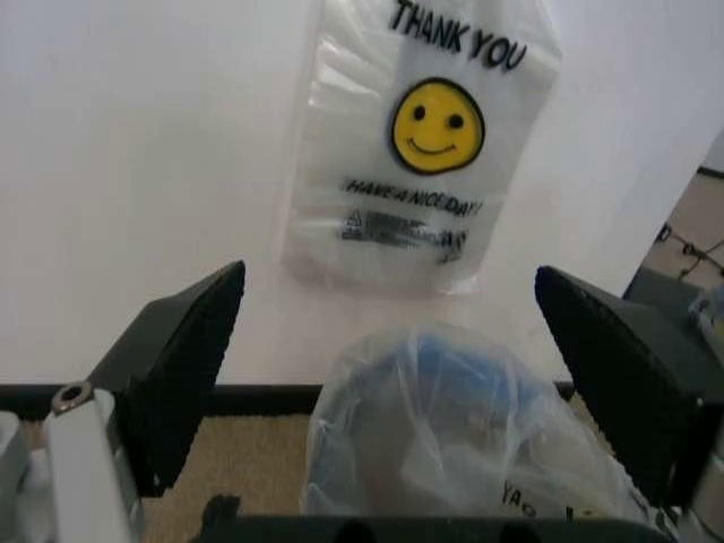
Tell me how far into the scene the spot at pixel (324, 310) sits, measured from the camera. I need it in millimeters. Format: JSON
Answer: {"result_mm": 564}
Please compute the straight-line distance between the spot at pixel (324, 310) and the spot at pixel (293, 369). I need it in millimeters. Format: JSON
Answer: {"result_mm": 101}
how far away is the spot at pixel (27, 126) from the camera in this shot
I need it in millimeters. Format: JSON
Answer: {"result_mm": 372}
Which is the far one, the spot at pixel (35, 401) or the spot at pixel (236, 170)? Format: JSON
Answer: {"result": "spot at pixel (35, 401)"}
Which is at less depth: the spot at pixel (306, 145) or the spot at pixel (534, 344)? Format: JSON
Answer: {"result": "spot at pixel (306, 145)"}
